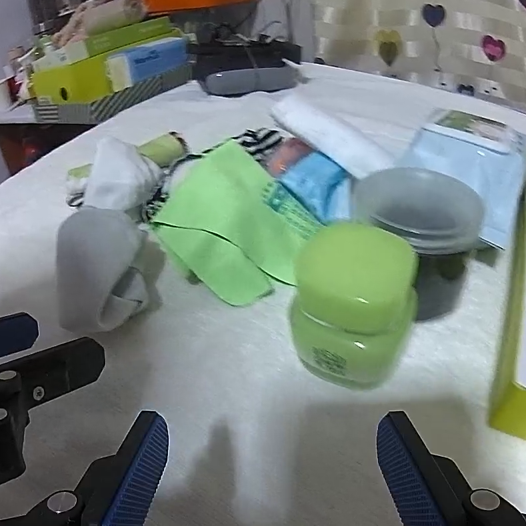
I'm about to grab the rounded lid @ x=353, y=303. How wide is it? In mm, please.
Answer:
~48 mm
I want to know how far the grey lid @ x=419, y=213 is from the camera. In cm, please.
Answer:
~18.9 cm
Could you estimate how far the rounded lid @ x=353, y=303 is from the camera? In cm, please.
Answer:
~15.0 cm
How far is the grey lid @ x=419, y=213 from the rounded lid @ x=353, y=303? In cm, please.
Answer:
~7.4 cm
